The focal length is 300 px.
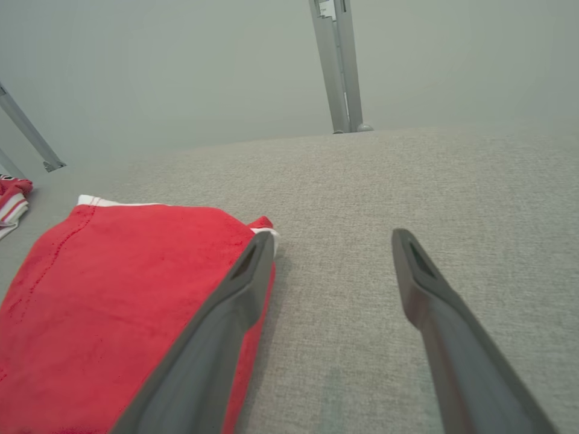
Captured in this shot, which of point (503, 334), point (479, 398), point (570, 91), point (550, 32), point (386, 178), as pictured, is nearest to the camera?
point (479, 398)

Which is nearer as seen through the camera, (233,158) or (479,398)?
(479,398)

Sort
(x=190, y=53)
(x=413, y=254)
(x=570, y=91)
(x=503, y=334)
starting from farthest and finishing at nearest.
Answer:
(x=190, y=53) > (x=570, y=91) > (x=503, y=334) > (x=413, y=254)

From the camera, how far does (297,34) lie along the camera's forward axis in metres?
0.589

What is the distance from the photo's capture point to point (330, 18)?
0.558 m

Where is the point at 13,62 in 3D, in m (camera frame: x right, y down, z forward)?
(-0.751, -0.422, 0.845)

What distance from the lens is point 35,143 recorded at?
100.9 cm

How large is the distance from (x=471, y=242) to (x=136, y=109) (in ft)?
2.895

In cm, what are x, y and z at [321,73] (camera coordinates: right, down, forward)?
(6.7, -30.5, 62.4)

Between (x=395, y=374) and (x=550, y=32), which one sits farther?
(x=550, y=32)

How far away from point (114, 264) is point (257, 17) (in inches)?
23.07

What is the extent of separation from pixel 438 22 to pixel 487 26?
85 mm

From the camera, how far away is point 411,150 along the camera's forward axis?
30.3 centimetres

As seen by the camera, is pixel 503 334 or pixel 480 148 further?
pixel 480 148

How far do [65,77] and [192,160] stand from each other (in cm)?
67.8

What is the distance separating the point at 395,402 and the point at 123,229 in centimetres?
19.4

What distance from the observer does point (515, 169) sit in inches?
9.29

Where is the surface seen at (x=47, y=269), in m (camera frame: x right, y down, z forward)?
(-0.150, 0.033, 0.197)

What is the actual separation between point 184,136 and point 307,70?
397mm

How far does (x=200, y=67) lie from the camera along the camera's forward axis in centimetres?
69.6

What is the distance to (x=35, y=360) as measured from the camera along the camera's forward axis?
16.3 cm

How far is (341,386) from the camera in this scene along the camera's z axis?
5.84 inches

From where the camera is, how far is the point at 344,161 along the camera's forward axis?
0.315m
